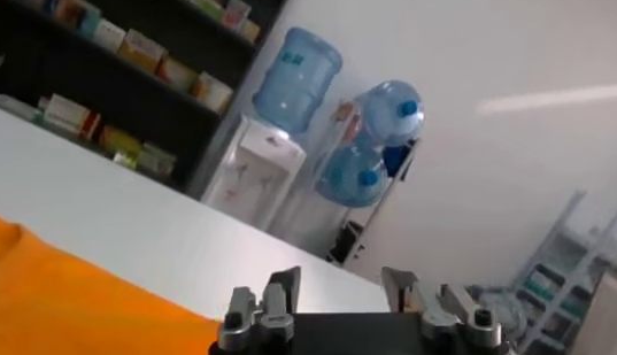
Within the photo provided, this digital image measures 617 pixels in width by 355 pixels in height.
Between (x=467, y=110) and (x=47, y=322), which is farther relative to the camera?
(x=467, y=110)

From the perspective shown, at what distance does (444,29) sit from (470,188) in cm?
89.8

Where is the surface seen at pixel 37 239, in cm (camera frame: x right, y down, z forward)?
(-20.7, 4.8, 29.6)

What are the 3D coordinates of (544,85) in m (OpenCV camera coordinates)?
(1.330, -0.518, 2.084)

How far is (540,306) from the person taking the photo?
2.306 meters

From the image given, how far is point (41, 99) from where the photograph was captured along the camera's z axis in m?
1.547

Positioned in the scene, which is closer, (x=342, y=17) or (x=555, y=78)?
(x=342, y=17)

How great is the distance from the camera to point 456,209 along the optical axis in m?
2.199

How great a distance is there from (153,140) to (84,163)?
1.320 m

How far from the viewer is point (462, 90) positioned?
79.02 inches

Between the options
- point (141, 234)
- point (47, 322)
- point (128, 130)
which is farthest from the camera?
point (128, 130)

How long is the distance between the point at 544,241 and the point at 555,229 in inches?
4.22

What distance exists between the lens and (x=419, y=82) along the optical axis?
1.955 meters

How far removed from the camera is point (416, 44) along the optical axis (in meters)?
1.901

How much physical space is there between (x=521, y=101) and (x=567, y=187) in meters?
0.688

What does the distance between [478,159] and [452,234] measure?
18.72 inches

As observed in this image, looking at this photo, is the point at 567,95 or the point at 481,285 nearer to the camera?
the point at 567,95

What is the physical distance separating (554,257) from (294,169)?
76.83 inches

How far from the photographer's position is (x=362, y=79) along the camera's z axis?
1899 mm

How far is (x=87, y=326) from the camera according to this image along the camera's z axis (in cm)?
25.3

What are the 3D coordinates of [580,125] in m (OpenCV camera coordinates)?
(1.634, -0.310, 2.195)

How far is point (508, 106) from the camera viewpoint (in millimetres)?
2080

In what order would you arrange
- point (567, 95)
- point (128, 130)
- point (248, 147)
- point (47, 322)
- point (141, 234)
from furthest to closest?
point (567, 95), point (128, 130), point (248, 147), point (141, 234), point (47, 322)
